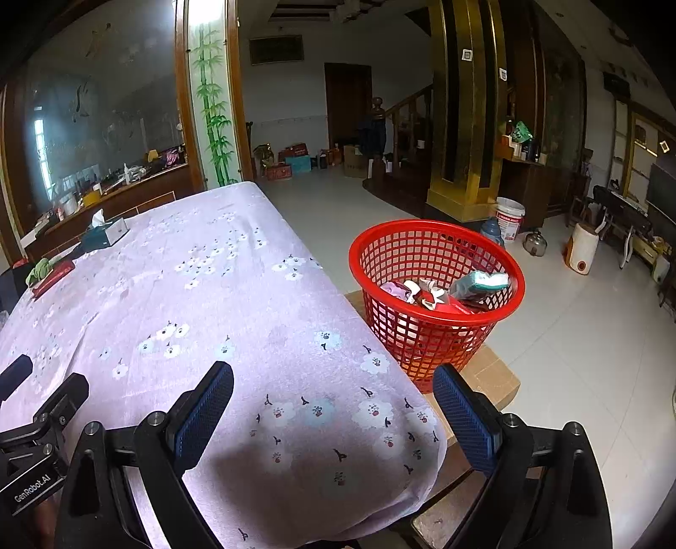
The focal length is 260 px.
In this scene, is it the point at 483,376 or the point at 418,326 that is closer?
the point at 418,326

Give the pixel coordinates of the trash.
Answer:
(440, 292)

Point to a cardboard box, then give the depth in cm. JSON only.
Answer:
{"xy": [492, 374], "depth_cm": 34.4}

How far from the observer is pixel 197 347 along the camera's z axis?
22.5 centimetres

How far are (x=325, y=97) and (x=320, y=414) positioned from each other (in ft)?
16.859

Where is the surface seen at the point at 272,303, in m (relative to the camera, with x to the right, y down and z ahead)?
(-0.063, 0.012, 0.264)

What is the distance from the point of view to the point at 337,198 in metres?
2.859

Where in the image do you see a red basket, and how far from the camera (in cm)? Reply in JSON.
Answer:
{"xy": [435, 334], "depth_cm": 22.9}

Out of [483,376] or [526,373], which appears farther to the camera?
[526,373]

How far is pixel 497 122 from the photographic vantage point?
1351 mm

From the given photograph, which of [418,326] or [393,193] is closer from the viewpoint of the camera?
[418,326]

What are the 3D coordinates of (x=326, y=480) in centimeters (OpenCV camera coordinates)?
(-0.4, 11.3, 12.6)

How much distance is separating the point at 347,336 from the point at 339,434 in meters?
0.091

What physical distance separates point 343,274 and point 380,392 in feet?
4.948

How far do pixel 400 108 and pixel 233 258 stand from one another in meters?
3.154

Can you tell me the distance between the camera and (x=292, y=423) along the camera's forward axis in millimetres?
158

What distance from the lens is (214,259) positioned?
366mm

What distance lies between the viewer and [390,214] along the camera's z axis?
241.4cm

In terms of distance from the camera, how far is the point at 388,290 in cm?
34.7

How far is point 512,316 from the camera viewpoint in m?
1.253
